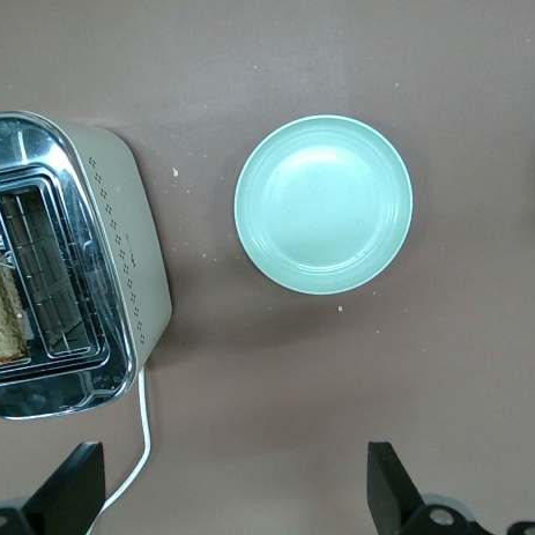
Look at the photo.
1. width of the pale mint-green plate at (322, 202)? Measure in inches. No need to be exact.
8in
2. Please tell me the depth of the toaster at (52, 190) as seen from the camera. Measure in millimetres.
338mm
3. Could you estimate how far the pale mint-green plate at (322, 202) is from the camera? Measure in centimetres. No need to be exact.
52cm
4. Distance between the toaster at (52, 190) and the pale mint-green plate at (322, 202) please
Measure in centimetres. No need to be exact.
29cm
